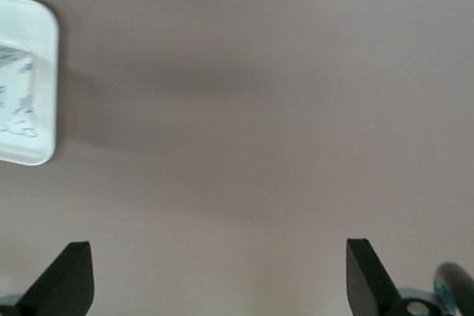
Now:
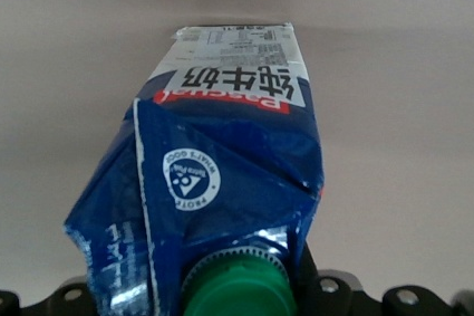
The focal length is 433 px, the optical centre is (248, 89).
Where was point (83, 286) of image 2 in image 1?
on the gripper
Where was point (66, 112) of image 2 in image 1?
[323, 85]
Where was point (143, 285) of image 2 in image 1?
moved
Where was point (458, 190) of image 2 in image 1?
out of view
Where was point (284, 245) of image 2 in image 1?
moved
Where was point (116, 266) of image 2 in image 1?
moved
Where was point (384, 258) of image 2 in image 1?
out of view
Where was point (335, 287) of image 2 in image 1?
on the gripper
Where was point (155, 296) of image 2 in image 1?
moved
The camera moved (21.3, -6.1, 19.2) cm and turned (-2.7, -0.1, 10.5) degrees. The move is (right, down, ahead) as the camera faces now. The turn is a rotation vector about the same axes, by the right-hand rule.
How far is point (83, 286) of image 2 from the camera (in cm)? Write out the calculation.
In image 1: it moves with the camera, so can't triangulate
Estimated depth ≈ 11.5 cm
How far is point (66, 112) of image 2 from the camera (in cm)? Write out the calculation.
In image 1: (323, 85)
Lens distortion: small
Without the rotation = (323, 85) rotated by (2.7, 0.1, -10.5) degrees = (320, 51)
Shift in x = 320 - 66 = 254 px
Pixels from centre = 320 - 248 = 72 px
Depth = (focal length * move right - pixels from centre * move ahead) / shift = (433 * 21.3 - 72 * 19.2) / 254 = (9222.9 - 1382.4) / 254 = 7840.5 / 254 = 30.9 cm
